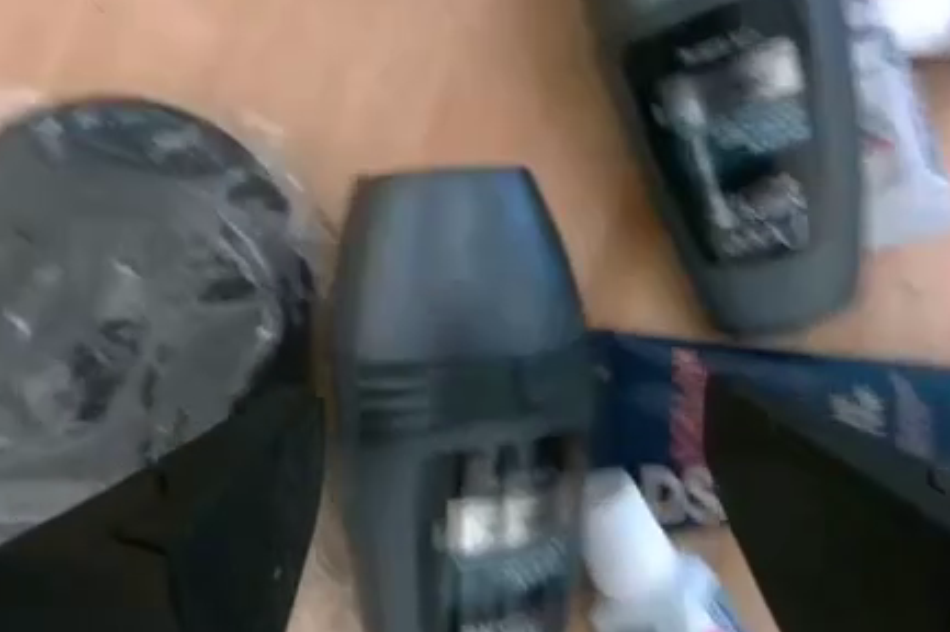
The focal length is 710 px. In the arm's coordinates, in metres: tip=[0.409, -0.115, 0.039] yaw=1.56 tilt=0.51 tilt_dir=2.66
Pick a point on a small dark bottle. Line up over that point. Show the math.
Small dark bottle: at (450, 398)
Going straight down, the gripper lands at: (510, 398)
Error right in the picture ≈ -0.010 m
Error up in the picture ≈ 0.000 m
Picture right, in the arm's axes = (cos(yaw), sin(yaw)) = (cos(1.56), sin(1.56)) = (0.011, 1.000)
Picture up, in the arm's axes = (-sin(yaw), cos(yaw)) = (-1.000, 0.011)
Move = error right × picture right + error up × picture up = -0.010 × (0.011, 1.000) + 0.000 × (-1.000, 0.011) = (0.000, -0.010) m
Target = tip + move = (0.409, -0.115) + (0.000, -0.010) = (0.409, -0.125) m
Length of the move = √(0.000² + (-0.010)²) = 0.010 m
Already lined up (within 0.02 m)? 0.010 < 0.02, so yes
